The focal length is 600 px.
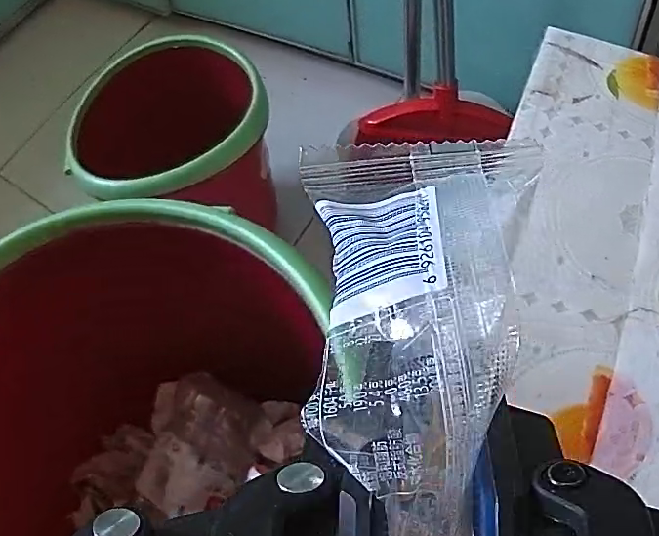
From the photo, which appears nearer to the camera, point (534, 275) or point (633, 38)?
point (534, 275)

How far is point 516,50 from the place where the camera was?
0.752m

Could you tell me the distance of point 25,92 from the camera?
1.097m

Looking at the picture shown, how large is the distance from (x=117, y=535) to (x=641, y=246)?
11.06 inches

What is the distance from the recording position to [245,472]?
35.5 cm

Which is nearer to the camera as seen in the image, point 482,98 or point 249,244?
point 249,244

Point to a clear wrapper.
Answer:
(415, 331)

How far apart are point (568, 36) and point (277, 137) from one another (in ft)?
2.070

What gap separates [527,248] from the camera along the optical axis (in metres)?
0.285

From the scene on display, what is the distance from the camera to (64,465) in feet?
1.188

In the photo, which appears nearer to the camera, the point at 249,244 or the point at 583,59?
the point at 249,244

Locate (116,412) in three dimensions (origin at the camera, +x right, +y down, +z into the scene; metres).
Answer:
(-0.152, 0.104, 0.399)

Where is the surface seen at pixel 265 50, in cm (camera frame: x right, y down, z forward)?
(-12.7, -39.4, 104.7)

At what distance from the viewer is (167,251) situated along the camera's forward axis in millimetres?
308

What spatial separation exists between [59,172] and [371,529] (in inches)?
40.68

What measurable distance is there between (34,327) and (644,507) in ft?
1.065

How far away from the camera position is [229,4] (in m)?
1.002

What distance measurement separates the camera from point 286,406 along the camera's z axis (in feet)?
1.324
